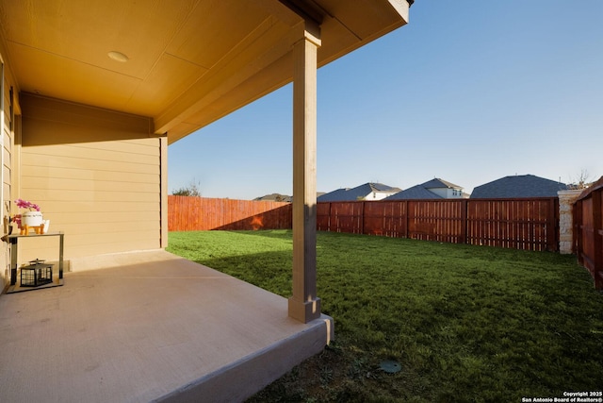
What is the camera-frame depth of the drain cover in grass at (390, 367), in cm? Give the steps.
Edges: (379, 365), (401, 368)
Physical size parallel to the image plane ≈ 12.7 cm
Size in the image = √((401 - 379)² + (368 - 365)²) = 22 px
Focal length ≈ 250 px
Depth = focal length × physical size / size in the image = 250 × 12.7 / 22 = 144.3 cm
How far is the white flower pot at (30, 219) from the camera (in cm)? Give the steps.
Edges: (21, 219), (43, 219)
Physical size parallel to the image plane ≈ 22.8 cm
Size in the image = 43 - 21 = 22 px
Depth = focal length × physical size / size in the image = 250 × 22.8 / 22 = 259.1 cm
